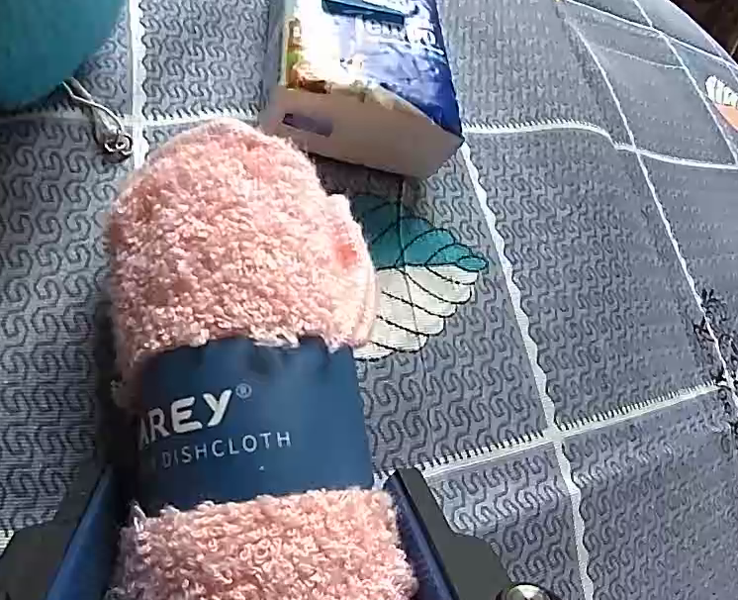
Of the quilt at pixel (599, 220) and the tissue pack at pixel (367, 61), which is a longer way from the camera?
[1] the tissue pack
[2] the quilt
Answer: [2]
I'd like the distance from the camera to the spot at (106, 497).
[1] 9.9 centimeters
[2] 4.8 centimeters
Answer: [1]
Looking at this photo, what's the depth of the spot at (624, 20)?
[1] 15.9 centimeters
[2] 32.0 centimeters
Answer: [2]
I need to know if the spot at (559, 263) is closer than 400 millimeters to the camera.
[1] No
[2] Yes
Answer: [2]
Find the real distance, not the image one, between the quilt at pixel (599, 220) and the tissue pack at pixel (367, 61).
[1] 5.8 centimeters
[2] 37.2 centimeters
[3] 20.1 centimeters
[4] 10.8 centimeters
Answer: [4]
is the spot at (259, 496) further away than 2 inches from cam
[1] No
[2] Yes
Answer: [2]
